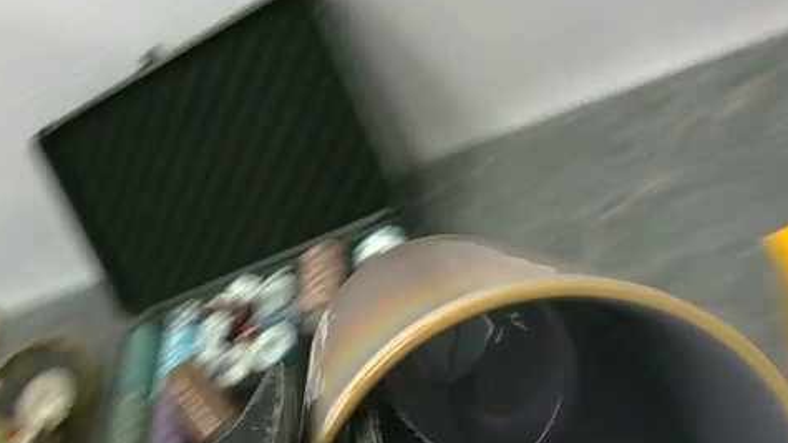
Is the black case at (223,165) small enough across to fit a 31 centimetres opening? (yes/no) -> Yes.
